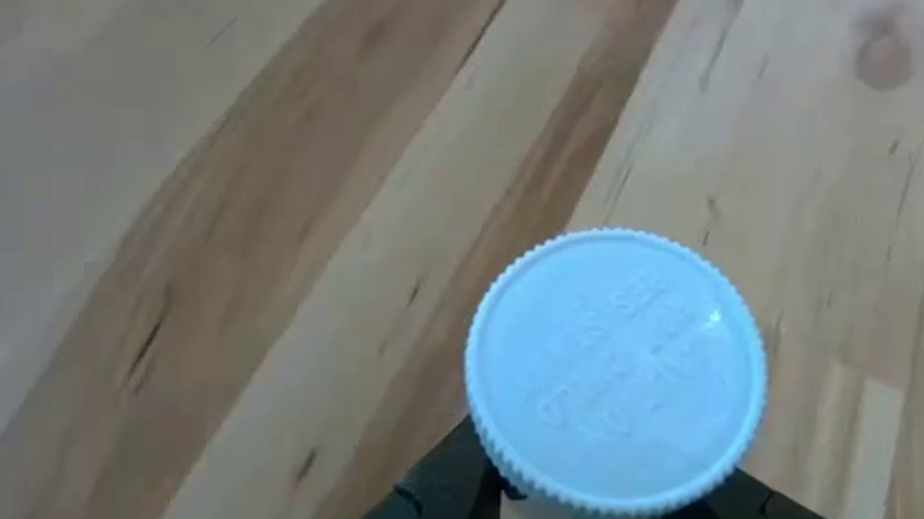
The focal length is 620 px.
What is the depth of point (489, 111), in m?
0.16
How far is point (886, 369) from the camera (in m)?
0.14
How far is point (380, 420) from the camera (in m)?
0.12
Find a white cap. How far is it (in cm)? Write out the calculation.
Position in the image: (615, 357)
Edges: (478, 432), (752, 315)
Size in pixels = sqrt((752 - 478)**2 + (432 - 315)**2) = 298 px
Actual size ~ 3.2 cm
Distance from the camera = focal length * actual size / size in pixels = 620 * 3.2 / 298 = 6.7 cm
